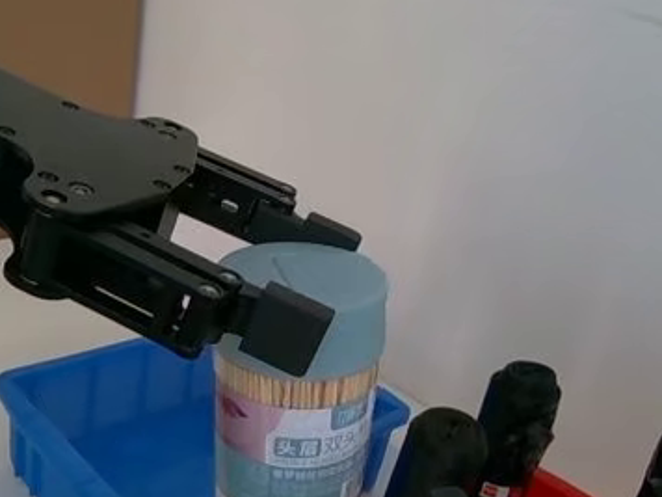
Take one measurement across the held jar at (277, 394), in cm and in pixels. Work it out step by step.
Actual span ≈ 4.3 cm
Endpoints: (216, 389), (372, 403)
Span in pixels = sqrt((372 - 216)^2 + (403 - 389)^2) = 157 px
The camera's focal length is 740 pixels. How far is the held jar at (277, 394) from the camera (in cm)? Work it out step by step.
Depth = focal length * actual span / span in pixels = 740 * 4.3 / 157 = 20.3 cm
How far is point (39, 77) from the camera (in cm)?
81.7
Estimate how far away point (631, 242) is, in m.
0.51
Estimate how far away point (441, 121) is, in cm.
60.3
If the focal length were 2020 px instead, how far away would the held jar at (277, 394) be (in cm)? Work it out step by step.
Depth = focal length * actual span / span in pixels = 2020 * 4.3 / 157 = 55.3 cm
